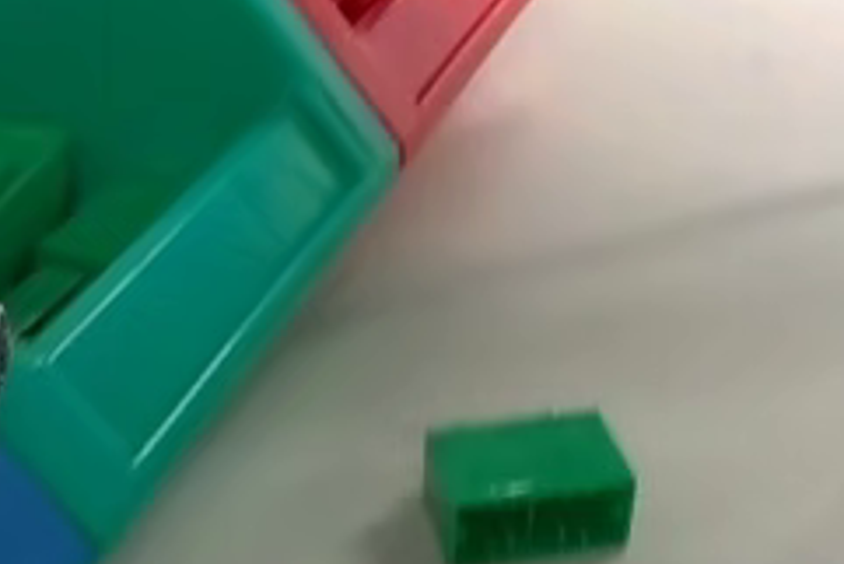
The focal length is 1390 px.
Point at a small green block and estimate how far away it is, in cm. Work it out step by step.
Position in the image: (523, 492)
Endpoints: (430, 503), (631, 476)
Size in the image = √((631 − 430)² + (503 − 476)²) = 203 px
Actual size ≈ 3.4 cm
Depth = focal length × actual size ÷ size in the image = 1390 × 3.4 ÷ 203 = 23.3 cm
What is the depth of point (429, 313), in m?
0.294
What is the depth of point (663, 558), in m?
0.239
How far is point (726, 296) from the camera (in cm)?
30.2
